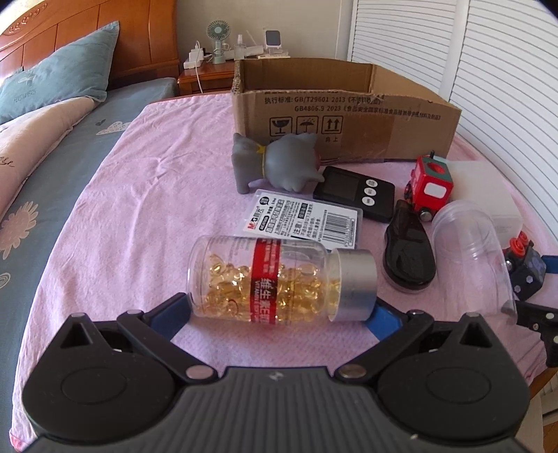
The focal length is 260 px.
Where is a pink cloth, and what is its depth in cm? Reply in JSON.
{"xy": [121, 250], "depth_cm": 17.7}
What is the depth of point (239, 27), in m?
0.95
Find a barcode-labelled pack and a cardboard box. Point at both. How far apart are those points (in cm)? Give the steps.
Barcode-labelled pack: pixel (281, 216), depth ≈ 18.9 cm
Cardboard box: pixel (365, 112), depth ≈ 21.6 cm
Difference across the image ≈ 12.9 cm
Depth difference = 21.6 - 18.9 = 2.7 cm
Distance = √(difference across the image² + depth difference²) = √(12.9² + 2.7²) = 13.2 cm
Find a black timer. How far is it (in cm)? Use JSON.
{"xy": [345, 187], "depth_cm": 21.9}
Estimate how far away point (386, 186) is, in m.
0.22
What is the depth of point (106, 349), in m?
0.06
